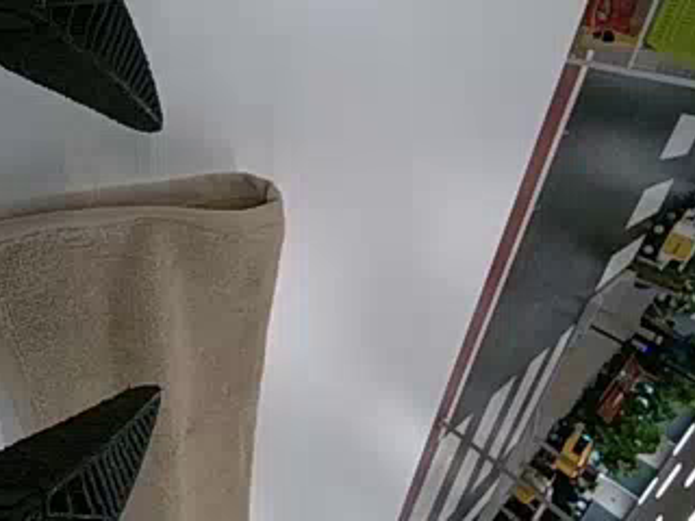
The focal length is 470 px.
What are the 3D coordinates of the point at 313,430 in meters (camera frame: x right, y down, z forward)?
(-0.038, 0.192, 0.530)

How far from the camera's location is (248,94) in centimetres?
29.5

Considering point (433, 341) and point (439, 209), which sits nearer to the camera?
point (439, 209)

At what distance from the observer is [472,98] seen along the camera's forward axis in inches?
17.68

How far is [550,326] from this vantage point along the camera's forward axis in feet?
17.382

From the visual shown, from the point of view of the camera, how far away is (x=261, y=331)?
0.368 meters

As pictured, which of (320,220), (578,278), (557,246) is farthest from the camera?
(578,278)

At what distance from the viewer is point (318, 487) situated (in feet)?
1.992

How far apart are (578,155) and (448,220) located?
10.951 feet

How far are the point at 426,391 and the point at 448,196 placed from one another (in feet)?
1.144

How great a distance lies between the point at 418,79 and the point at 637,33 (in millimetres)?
1246

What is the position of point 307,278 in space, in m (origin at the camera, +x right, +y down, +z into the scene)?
(-0.034, 0.016, 0.406)

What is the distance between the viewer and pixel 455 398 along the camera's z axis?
3.832 metres

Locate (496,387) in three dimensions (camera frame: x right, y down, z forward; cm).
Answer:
(149.2, 127.6, 469.7)

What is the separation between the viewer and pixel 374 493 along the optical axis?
77.0 cm

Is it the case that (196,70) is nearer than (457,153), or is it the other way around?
(196,70)

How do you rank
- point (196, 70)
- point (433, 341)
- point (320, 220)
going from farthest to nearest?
point (433, 341)
point (320, 220)
point (196, 70)

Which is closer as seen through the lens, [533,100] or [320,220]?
[320,220]

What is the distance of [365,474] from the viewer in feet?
2.311

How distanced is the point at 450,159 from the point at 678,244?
8.856 meters

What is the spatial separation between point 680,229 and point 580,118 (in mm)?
5991

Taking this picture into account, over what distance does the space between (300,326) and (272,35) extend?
0.805 feet

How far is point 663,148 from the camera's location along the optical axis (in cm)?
549.6
